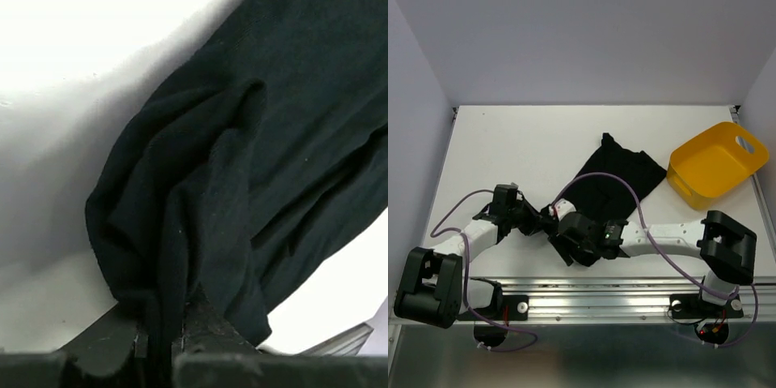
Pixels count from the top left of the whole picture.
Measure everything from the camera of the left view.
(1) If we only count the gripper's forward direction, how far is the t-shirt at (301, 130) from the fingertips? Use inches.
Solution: 3.1 inches
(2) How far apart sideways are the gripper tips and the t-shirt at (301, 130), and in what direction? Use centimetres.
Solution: right by 6.0 centimetres
